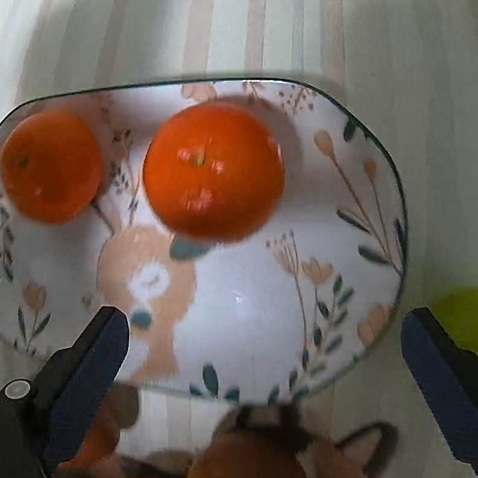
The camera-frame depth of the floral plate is 18.7cm.
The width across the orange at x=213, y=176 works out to 6.1cm.
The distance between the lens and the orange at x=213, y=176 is 14.7cm.
